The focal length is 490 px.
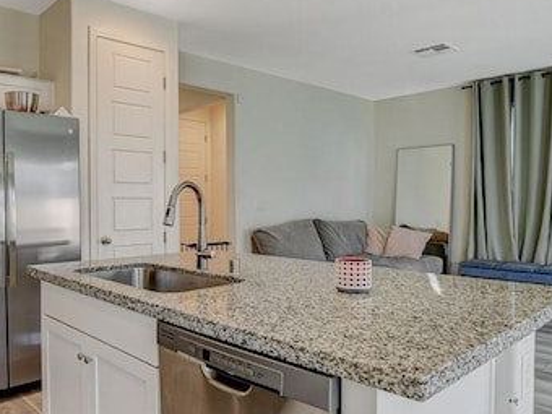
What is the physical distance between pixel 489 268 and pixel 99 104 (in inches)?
174

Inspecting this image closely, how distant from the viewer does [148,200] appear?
357cm

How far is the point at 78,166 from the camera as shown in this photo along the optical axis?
117 inches

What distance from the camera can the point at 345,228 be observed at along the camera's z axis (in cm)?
608

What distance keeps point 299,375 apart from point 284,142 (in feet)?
16.0

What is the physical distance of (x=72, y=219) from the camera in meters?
2.93

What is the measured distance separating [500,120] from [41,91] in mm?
4968

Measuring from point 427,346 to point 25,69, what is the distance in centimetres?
343

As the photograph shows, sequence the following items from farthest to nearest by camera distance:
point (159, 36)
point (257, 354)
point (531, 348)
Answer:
point (159, 36), point (531, 348), point (257, 354)

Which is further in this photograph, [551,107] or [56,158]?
[551,107]

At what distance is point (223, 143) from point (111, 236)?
3184 millimetres

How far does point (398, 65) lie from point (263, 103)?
145cm

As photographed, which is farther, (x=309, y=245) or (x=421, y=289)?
(x=309, y=245)

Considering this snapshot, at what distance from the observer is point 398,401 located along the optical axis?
3.15 feet

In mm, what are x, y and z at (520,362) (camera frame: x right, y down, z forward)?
(644, 421, 1411)

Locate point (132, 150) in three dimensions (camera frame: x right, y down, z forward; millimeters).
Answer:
(-1064, -417, 3464)

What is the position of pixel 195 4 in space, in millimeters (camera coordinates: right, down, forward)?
(-586, -1443, 3443)

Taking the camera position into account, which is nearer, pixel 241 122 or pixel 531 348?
pixel 531 348

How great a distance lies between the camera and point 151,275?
2145 mm

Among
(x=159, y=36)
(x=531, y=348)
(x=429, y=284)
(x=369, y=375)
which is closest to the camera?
(x=369, y=375)

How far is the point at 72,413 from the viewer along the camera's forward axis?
1.76m

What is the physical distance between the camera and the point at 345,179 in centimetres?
672

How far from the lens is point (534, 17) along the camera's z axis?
411 cm
